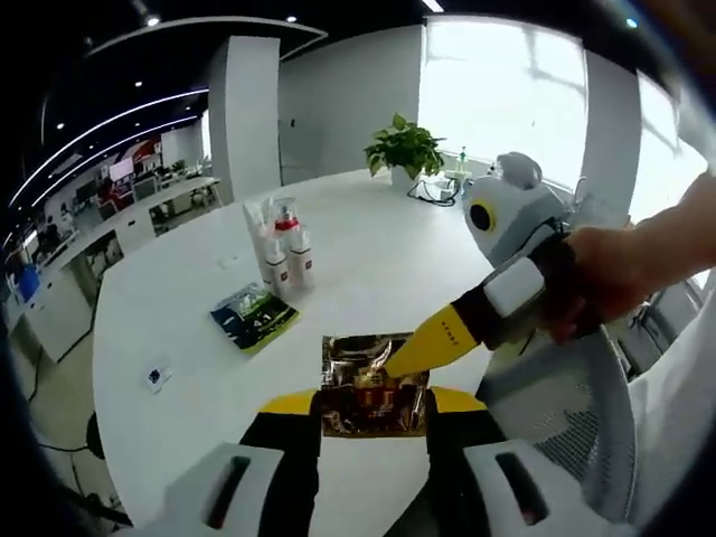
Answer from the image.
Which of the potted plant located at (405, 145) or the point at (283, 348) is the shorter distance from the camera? the point at (283, 348)
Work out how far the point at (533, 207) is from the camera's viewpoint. 125 mm
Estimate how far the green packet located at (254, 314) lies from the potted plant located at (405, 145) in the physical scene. 934 mm
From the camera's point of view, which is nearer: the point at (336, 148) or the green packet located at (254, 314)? the green packet located at (254, 314)
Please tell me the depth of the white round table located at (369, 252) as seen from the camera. 565 mm
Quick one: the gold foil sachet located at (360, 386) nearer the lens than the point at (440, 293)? yes
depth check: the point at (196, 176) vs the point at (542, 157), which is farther the point at (196, 176)
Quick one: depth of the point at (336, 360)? 128 mm
